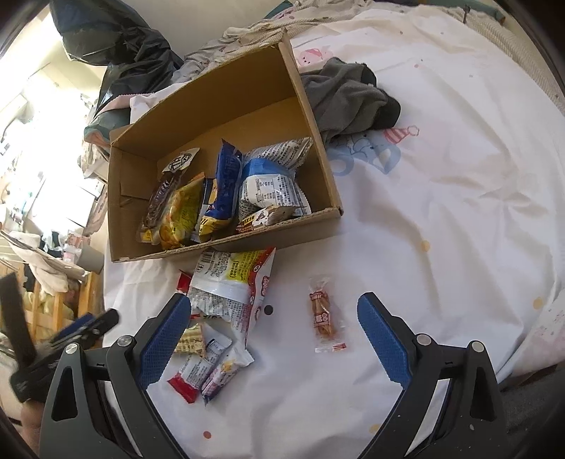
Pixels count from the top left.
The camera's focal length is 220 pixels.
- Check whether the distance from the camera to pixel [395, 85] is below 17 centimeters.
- nope
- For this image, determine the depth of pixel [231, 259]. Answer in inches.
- 7.7 inches
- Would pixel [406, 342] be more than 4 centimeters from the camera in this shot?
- yep
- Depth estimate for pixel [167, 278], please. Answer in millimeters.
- 287 millimeters
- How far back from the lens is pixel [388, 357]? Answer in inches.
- 2.7 inches
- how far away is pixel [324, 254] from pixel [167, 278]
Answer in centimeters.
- 22.2 centimeters
